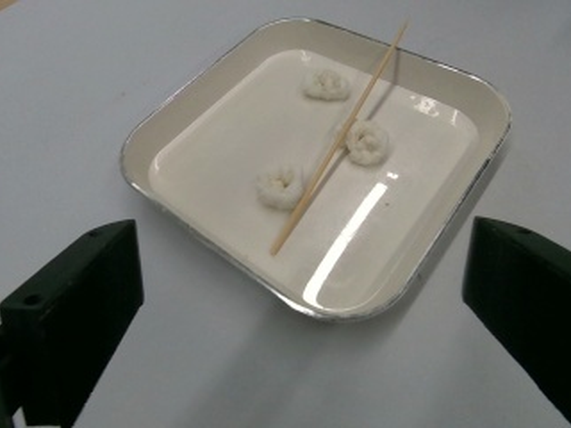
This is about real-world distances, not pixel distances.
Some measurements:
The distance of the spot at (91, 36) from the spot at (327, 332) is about 26.8 cm.
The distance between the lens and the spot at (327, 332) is 15.5 cm.
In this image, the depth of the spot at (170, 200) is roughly 19.1 cm.
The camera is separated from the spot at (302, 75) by 23.4 cm.
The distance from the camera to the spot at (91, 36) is 27.6 cm.
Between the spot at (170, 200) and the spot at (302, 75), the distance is 11.1 cm.
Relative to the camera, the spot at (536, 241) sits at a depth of 8.3 cm.
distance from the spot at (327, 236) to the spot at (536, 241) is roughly 9.8 cm
